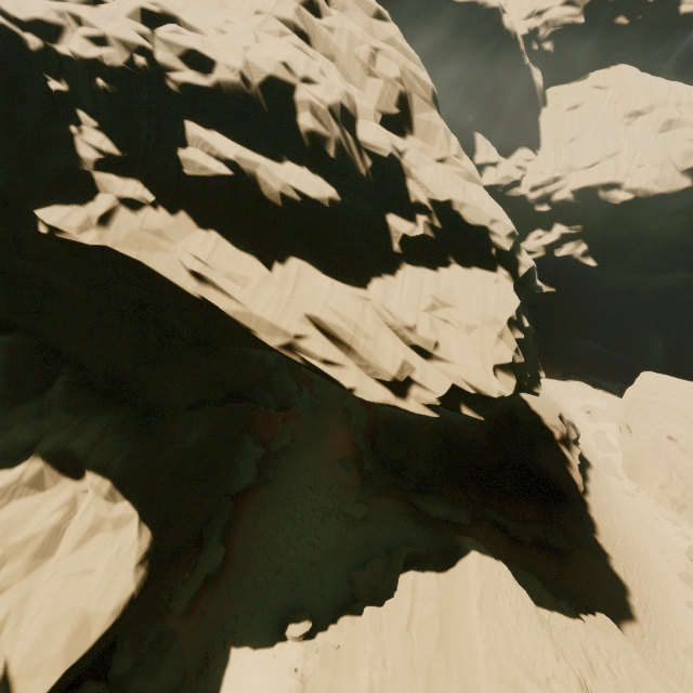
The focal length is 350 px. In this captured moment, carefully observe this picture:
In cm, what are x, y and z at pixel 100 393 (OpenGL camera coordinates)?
(-1056, -202, -1486)

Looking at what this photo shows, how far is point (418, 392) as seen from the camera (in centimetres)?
1254

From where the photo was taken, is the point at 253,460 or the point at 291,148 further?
the point at 253,460

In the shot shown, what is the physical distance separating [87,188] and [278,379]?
35.1 ft

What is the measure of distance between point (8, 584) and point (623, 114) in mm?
73358

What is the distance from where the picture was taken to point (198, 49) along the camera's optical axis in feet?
38.2

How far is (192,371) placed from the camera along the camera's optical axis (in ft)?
49.8

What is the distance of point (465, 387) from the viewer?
1318 centimetres

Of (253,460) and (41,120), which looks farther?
(253,460)

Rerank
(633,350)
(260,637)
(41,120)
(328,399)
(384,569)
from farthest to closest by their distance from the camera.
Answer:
(633,350), (328,399), (384,569), (260,637), (41,120)

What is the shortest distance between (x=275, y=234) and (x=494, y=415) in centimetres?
2180

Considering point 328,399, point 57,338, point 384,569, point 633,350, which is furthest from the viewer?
point 633,350

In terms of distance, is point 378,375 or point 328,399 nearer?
point 378,375

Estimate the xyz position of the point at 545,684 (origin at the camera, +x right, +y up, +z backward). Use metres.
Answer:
(6.31, -10.74, -11.00)

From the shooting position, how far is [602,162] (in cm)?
4747

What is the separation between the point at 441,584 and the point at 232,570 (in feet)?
34.4

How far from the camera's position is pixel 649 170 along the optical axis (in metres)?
45.8

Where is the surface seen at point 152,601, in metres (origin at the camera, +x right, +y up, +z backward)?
(-8.25, -10.83, -14.71)

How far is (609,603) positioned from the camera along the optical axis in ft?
75.5

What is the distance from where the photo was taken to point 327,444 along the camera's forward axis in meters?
27.9

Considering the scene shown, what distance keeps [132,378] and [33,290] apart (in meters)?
5.35

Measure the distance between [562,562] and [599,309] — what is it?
44946mm

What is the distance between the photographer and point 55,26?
37.9 ft
